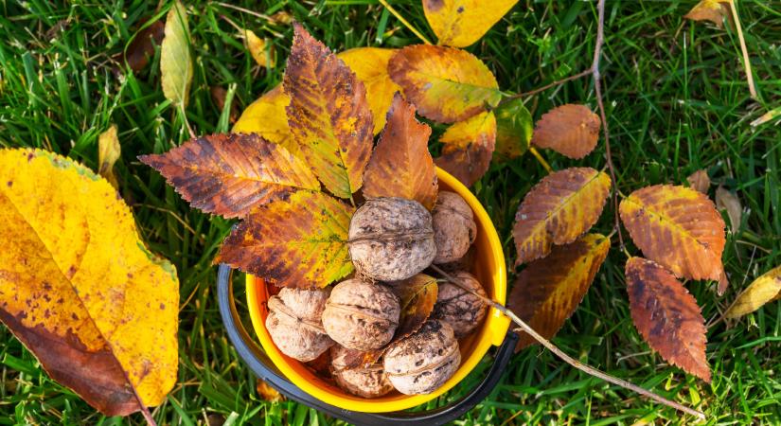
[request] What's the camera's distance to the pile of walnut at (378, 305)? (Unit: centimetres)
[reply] About 47.5 cm from the camera.
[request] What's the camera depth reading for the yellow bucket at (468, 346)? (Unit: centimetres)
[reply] Depth: 52.7 cm.
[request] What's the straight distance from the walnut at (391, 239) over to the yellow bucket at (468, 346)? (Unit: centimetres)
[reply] Close to 9.0 cm.
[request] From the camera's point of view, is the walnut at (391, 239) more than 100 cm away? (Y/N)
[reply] N.
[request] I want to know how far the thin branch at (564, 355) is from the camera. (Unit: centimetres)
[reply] 45.8 cm.
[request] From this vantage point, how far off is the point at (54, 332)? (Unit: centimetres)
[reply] Its depth is about 54.4 cm.
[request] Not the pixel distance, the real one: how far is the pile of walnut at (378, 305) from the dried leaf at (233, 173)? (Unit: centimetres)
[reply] 8.9 cm
